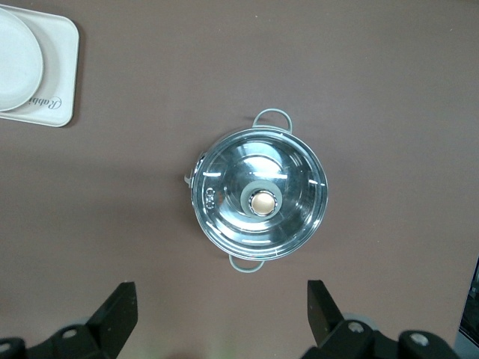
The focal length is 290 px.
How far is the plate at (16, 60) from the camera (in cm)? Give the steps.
Real size ≈ 16.5 cm
Opposite edges: (22, 21), (22, 105)
Size in the image = 105 - 21 = 84 px
Distance from the camera = focal length · real size / size in the image = 290 · 16.5 / 84 = 57.0 cm
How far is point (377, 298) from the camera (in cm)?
69.5
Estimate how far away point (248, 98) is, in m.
0.62
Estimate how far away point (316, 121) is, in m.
0.63
